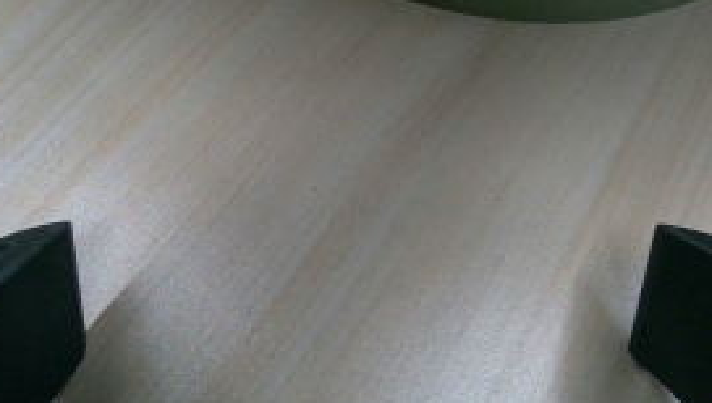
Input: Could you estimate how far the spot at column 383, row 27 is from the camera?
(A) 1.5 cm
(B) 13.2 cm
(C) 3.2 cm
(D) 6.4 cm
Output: (B) 13.2 cm
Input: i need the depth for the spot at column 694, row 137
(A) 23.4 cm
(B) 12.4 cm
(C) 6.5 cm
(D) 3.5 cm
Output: (B) 12.4 cm
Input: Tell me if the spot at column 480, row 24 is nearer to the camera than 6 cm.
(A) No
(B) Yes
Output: (A) No
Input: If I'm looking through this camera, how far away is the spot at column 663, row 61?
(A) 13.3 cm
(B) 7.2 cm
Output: (A) 13.3 cm
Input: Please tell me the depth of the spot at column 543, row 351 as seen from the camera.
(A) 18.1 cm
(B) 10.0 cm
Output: (B) 10.0 cm
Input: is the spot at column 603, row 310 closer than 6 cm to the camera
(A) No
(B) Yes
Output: (A) No
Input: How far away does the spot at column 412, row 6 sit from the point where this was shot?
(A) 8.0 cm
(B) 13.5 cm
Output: (B) 13.5 cm
